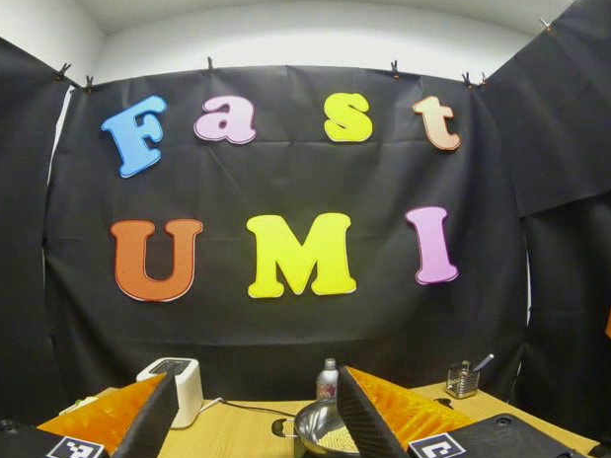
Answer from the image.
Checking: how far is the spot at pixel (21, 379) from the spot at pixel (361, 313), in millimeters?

Looks like 1154 mm.

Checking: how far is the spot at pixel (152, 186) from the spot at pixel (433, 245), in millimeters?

Looks like 1017 mm.

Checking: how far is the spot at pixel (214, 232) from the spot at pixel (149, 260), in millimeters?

Looks like 243 mm.

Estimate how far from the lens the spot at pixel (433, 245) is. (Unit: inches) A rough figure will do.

About 42 in from the camera.

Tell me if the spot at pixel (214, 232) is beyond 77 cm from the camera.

Yes.

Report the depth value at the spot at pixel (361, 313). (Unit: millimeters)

The depth is 988 mm.

